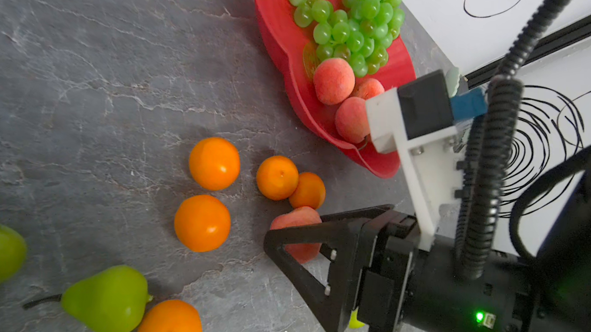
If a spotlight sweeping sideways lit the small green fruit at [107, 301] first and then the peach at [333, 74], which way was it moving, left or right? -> right
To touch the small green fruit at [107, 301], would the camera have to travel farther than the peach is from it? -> no
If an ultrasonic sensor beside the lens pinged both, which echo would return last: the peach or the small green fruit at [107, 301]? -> the peach
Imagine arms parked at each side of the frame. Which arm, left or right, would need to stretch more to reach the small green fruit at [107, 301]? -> right
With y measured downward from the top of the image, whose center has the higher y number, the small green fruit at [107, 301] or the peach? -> the small green fruit
